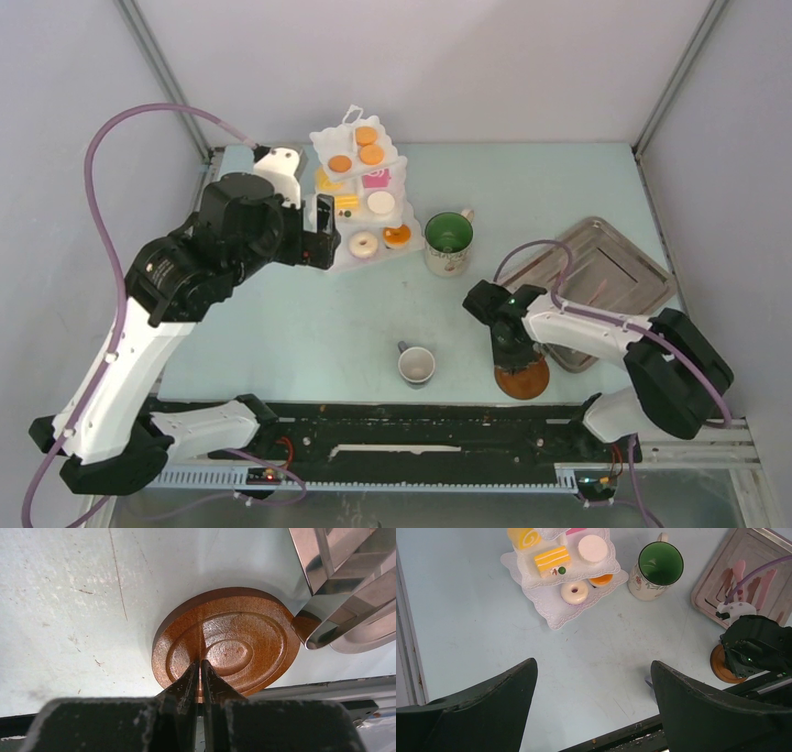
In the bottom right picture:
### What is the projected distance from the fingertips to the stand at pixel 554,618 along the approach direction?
About 27.9 centimeters, forward only.

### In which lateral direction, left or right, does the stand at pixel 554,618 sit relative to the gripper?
Left, that's it.

